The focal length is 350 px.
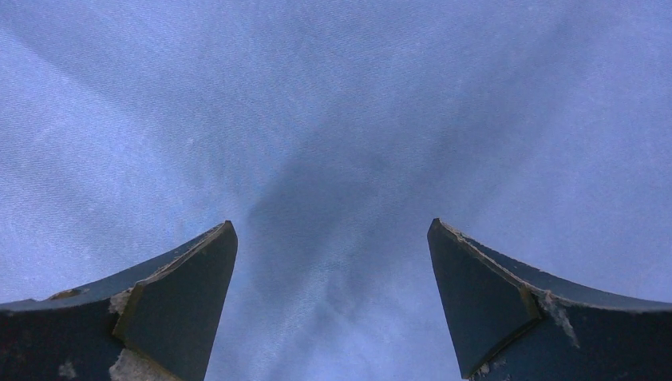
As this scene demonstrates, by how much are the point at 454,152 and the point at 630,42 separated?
0.111 meters

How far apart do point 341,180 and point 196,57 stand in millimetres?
85

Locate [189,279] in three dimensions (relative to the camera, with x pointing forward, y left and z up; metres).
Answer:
(0.101, 0.043, -0.026)

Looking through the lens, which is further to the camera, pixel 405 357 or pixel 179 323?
pixel 405 357

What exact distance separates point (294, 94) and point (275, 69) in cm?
1.4

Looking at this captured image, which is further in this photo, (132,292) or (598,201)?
(598,201)

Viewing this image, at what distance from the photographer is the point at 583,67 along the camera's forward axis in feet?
0.590

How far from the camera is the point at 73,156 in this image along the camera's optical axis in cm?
14.9

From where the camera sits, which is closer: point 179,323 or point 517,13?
point 179,323

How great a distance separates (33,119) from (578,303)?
0.196 m

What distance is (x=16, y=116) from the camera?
0.142 meters

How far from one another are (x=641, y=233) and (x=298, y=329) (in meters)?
0.214

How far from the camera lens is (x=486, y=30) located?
167mm

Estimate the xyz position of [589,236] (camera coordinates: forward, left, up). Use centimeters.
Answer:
(20.4, -15.1, -2.8)

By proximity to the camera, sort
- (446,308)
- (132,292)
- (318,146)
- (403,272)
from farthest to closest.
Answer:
(403,272), (318,146), (446,308), (132,292)

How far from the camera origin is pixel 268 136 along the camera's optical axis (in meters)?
0.161

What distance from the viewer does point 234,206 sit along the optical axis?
165 mm

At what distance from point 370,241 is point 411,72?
0.087m

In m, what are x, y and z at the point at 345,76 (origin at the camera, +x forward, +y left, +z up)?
(0.161, -0.005, 0.053)

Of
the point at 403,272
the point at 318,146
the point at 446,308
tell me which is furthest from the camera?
the point at 403,272

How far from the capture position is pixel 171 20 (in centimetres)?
14.4

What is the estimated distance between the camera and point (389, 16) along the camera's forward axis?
15.9 cm

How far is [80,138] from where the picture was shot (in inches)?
5.82
